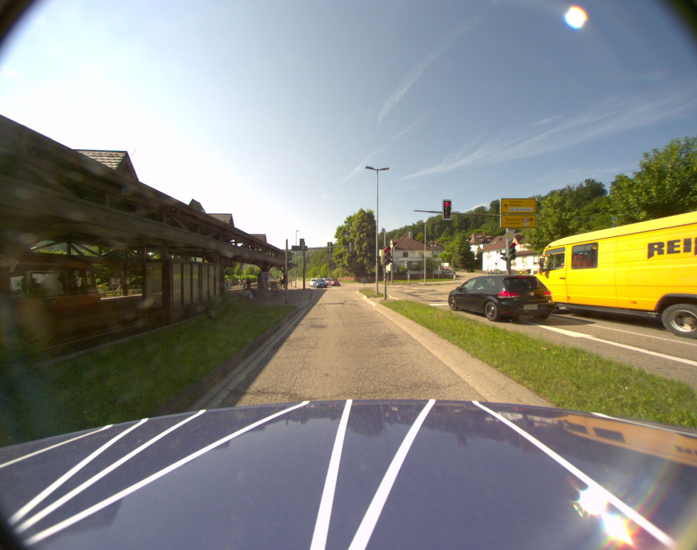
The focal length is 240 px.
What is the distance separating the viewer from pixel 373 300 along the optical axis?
1617 cm

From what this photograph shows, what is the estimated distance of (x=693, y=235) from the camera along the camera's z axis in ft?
17.1

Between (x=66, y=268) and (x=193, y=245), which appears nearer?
(x=193, y=245)

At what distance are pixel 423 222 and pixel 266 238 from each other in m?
22.0

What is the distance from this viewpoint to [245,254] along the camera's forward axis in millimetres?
13728

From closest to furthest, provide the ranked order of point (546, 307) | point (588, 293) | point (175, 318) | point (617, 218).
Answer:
point (546, 307) < point (588, 293) < point (175, 318) < point (617, 218)

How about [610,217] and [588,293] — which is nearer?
[588,293]

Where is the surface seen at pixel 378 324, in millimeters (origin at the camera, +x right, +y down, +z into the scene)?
(971, 1595, 8420)

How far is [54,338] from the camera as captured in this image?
33.5 feet

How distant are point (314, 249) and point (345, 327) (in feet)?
79.5

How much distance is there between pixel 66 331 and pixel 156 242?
888cm

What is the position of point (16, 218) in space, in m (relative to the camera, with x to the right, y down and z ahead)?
(-5.20, -0.92, 3.82)

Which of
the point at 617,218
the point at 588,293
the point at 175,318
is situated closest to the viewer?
the point at 588,293

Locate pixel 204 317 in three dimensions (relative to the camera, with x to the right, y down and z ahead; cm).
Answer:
(-521, 142, 879)

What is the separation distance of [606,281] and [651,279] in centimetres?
99

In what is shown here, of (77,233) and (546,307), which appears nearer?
(77,233)

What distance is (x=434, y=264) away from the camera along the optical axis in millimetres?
52819

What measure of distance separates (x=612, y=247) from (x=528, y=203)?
10840mm

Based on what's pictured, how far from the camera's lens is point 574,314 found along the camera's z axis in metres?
9.00

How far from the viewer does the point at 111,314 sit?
1321 centimetres

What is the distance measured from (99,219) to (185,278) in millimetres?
4053

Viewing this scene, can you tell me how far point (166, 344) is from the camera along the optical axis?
610cm

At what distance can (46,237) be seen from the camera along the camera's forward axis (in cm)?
576
